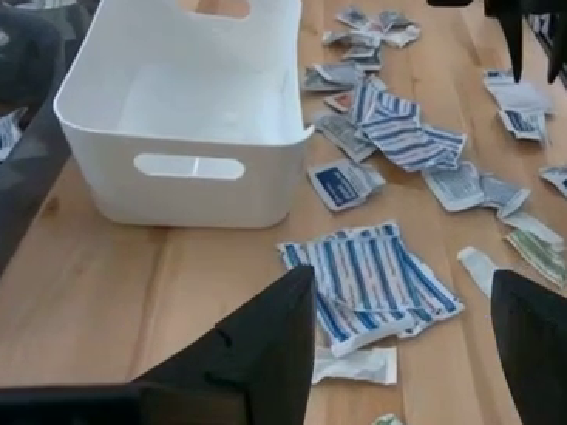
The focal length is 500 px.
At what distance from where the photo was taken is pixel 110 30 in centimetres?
36.1

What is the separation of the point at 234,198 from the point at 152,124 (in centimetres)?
12.4

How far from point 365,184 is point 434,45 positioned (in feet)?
0.851

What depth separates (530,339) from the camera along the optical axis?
8.1 centimetres

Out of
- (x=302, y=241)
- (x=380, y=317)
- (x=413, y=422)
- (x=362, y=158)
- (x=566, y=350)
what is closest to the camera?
(x=566, y=350)

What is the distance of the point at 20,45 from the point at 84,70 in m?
0.063

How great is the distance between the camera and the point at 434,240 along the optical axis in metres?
0.346

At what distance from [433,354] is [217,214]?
157 millimetres

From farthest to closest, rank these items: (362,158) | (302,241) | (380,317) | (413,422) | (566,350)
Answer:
1. (362,158)
2. (302,241)
3. (380,317)
4. (413,422)
5. (566,350)

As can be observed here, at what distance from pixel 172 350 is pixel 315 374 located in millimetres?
78

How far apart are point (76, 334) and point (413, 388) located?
0.598ft

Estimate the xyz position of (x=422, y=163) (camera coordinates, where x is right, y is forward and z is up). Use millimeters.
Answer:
(111, 388, 40)

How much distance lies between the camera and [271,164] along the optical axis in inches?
11.35

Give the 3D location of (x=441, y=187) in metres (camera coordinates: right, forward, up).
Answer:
(0.124, 0.379, 0.019)

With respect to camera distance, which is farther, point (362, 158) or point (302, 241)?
point (362, 158)

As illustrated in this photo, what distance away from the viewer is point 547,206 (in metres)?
0.382

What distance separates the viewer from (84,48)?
0.311 meters

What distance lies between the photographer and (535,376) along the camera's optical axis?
80 mm

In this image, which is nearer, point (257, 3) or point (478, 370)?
point (478, 370)

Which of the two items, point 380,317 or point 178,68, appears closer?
point 380,317

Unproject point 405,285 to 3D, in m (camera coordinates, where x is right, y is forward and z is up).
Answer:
(0.078, 0.314, -0.047)

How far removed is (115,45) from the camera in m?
0.376

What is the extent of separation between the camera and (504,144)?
1.416 feet
